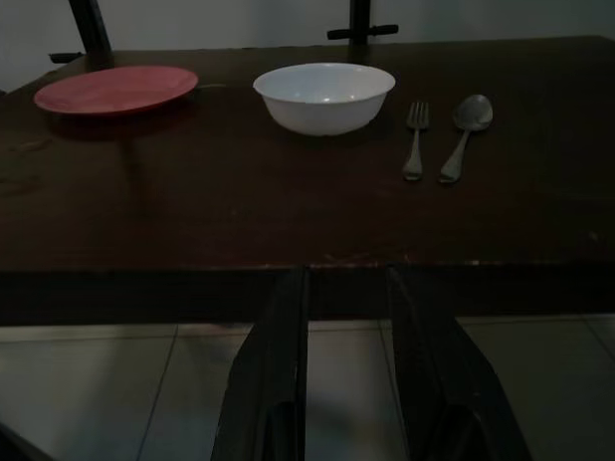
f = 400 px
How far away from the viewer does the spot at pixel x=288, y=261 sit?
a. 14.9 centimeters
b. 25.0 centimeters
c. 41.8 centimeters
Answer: b. 25.0 centimeters
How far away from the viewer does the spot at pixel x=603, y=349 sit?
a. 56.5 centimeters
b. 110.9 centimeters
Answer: b. 110.9 centimeters
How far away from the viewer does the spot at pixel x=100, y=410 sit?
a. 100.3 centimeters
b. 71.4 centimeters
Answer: a. 100.3 centimeters
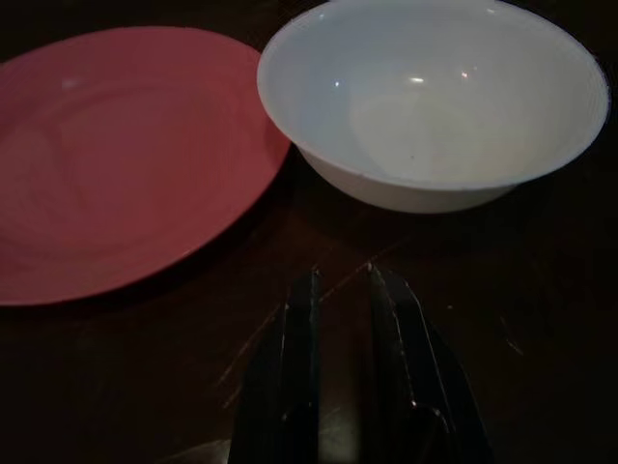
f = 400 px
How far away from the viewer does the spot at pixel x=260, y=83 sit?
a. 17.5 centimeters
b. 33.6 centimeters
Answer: a. 17.5 centimeters
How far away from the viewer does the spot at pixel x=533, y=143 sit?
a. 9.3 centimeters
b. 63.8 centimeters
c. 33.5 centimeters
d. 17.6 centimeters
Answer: d. 17.6 centimeters
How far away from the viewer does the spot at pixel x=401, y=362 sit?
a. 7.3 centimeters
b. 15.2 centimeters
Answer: a. 7.3 centimeters
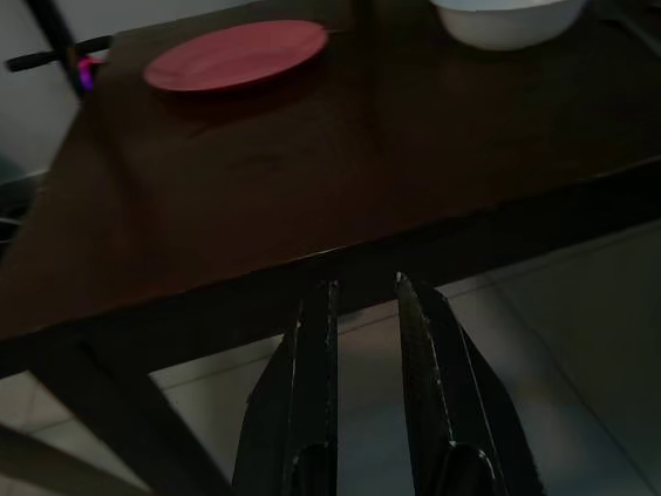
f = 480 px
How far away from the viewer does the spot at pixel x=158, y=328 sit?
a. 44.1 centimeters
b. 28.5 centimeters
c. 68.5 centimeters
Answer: b. 28.5 centimeters
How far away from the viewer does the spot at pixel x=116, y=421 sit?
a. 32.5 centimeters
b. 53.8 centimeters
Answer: a. 32.5 centimeters
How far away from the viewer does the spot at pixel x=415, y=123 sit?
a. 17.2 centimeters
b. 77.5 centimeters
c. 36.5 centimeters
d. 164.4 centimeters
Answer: c. 36.5 centimeters
